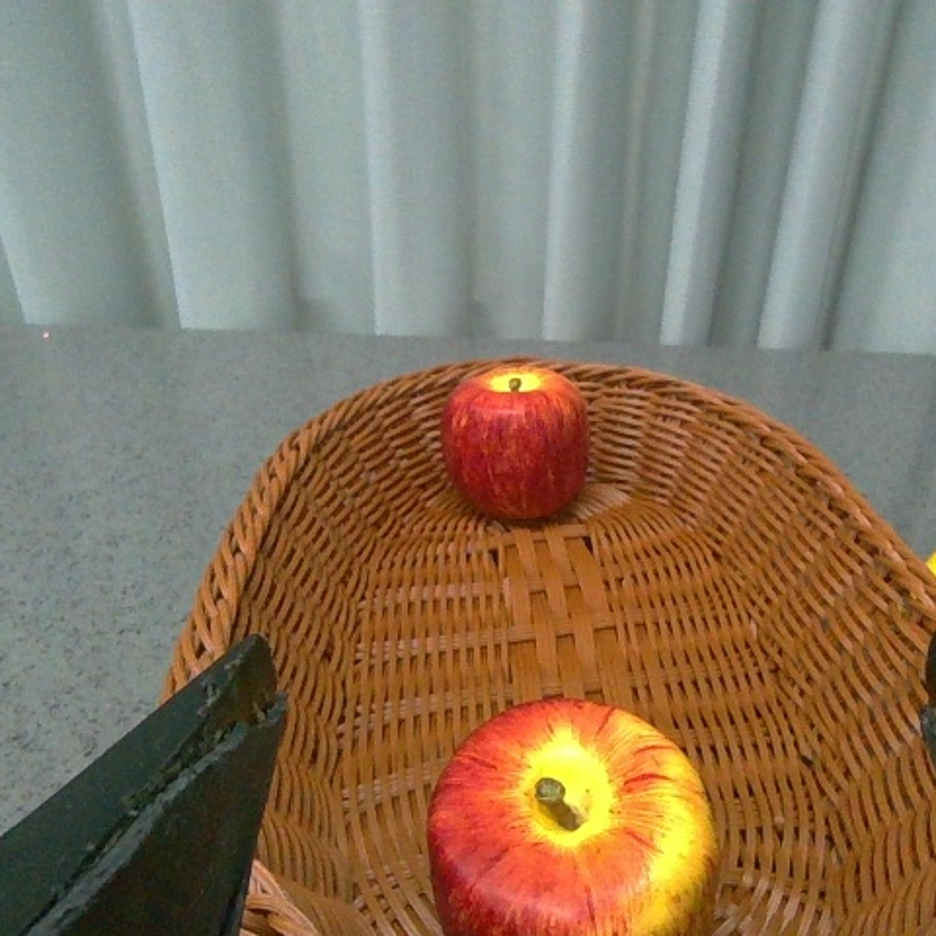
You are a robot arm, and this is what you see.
### In image space from the wrist cam, does the gripper go up or down toward the apple at (570, 829)?
down

### I'd like the distance from the camera to the apple at (570, 829). Answer in millimeters. Just the number.
173

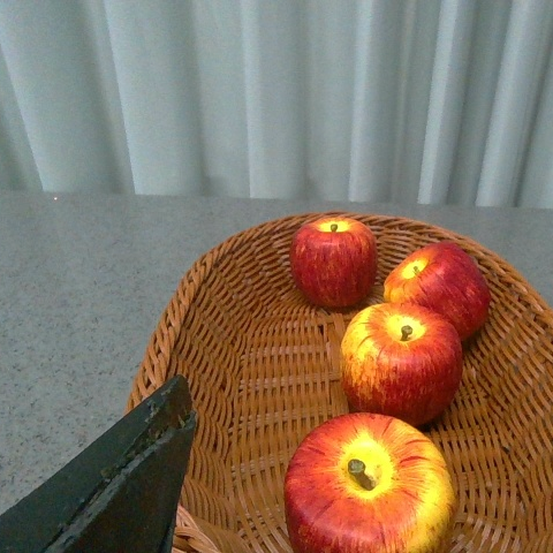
### In image space from the wrist cam, does the gripper go up or down toward the apple at (369, 490)?
down

### I'd like the distance from the camera to the apple at (369, 490). Answer in millimeters. Just the number.
174

